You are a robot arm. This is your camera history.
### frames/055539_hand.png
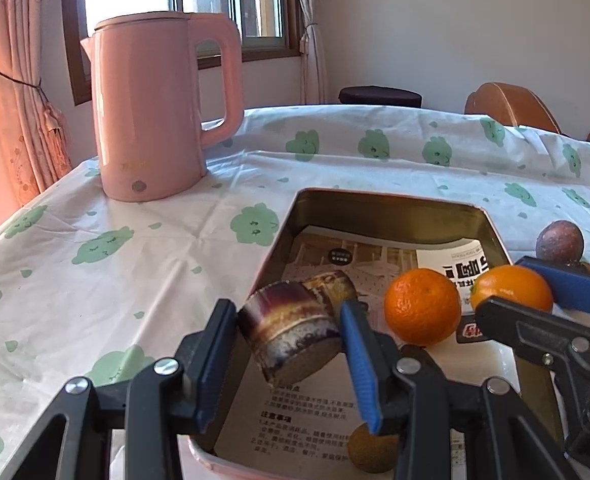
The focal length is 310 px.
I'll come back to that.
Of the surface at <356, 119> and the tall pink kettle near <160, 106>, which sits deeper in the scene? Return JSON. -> {"estimate": "surface at <356, 119>"}
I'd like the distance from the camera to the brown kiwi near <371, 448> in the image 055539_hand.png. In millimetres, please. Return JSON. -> {"estimate_mm": 101}
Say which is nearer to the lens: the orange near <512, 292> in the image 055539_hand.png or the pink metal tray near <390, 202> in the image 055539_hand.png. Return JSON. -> {"estimate": "orange"}
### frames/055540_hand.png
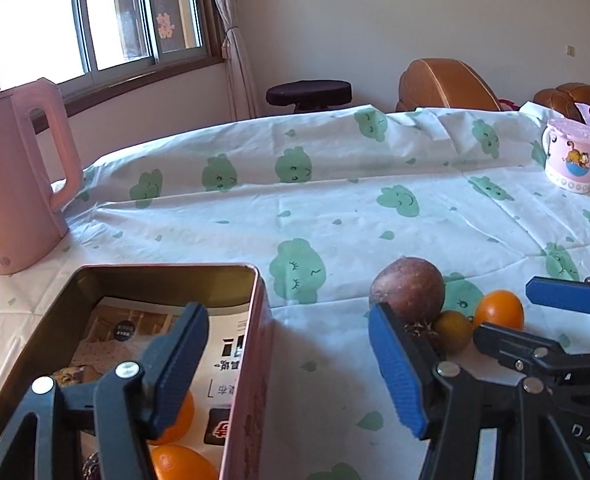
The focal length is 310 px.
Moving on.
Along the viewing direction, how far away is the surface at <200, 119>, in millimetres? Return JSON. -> {"estimate_mm": 1830}
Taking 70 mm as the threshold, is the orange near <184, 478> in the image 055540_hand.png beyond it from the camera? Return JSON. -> {"estimate": true}
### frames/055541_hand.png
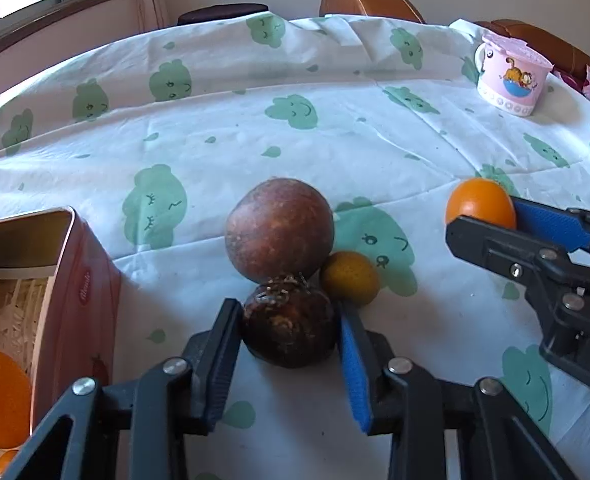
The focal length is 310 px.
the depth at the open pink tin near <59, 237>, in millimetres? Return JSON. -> {"estimate_mm": 124}
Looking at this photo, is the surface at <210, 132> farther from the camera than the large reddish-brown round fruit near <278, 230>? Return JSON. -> {"estimate": true}
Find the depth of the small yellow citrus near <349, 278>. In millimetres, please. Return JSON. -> {"estimate_mm": 125}
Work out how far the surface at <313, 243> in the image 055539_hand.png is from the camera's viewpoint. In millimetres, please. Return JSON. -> {"estimate_mm": 245}
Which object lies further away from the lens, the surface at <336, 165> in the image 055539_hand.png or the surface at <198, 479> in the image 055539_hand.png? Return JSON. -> {"estimate": "surface at <336, 165> in the image 055539_hand.png"}
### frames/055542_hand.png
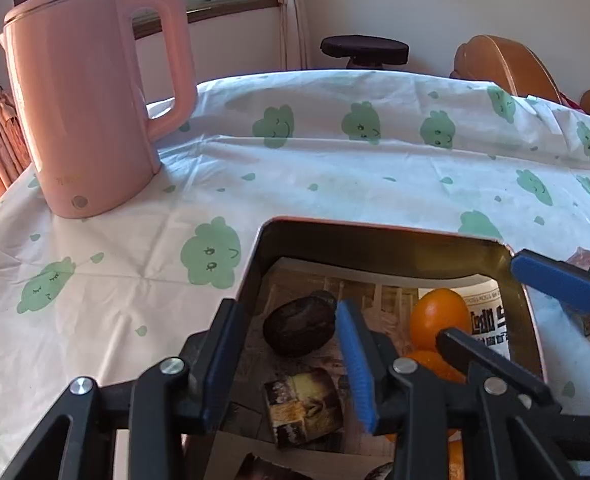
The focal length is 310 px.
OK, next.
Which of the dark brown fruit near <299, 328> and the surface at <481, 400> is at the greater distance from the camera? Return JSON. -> {"estimate": "dark brown fruit near <299, 328>"}
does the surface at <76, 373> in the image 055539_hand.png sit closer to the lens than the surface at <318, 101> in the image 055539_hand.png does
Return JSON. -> {"estimate": true}
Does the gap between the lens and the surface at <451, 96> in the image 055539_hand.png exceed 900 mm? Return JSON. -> {"estimate": true}
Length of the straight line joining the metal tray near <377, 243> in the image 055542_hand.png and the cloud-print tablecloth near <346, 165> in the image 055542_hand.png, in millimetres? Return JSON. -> {"estimate_mm": 131}
